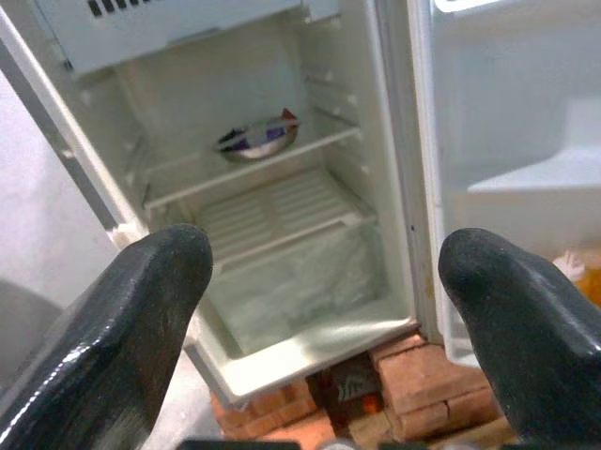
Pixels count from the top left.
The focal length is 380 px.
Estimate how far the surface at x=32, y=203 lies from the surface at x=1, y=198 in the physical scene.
Approx. 6.1 cm
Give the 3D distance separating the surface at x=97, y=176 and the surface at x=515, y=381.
Approx. 52.2 cm
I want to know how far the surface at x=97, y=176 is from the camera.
Approx. 48.7 cm
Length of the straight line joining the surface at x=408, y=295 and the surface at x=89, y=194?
Approx. 58.0 cm
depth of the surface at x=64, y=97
Approx. 45.7 cm
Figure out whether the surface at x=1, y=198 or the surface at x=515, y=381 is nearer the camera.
The surface at x=515, y=381
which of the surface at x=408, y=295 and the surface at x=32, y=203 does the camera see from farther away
The surface at x=32, y=203
